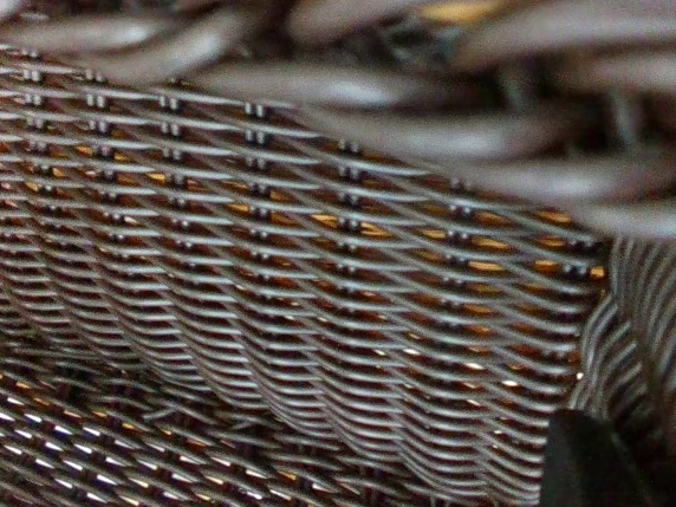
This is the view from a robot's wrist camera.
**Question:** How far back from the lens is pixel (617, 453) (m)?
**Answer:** 0.106 meters.

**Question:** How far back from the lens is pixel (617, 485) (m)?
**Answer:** 0.098 meters.

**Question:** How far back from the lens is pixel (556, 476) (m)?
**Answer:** 0.111 meters.

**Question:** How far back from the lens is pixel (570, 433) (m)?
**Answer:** 0.113 meters.

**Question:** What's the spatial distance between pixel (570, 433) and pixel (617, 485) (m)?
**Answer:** 0.015 meters.

